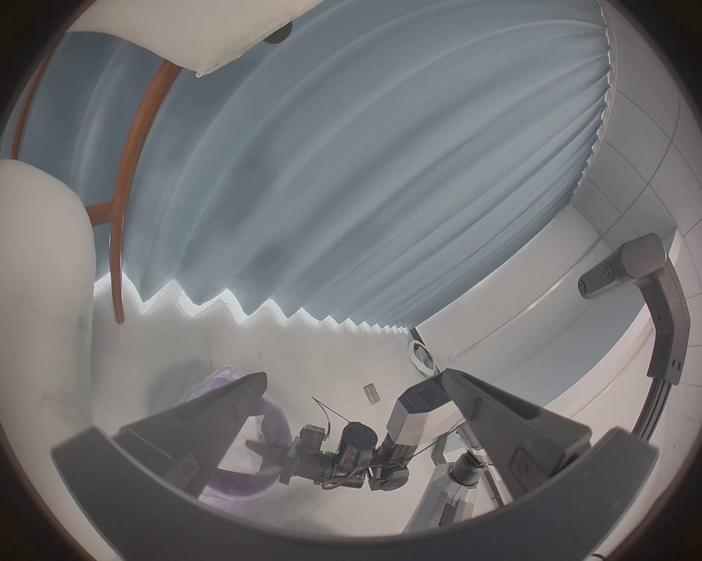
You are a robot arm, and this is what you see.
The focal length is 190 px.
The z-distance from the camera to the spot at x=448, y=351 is 81.5 inches.
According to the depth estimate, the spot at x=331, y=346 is 41.3 inches from the camera.
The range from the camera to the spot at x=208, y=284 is 20.2 inches.
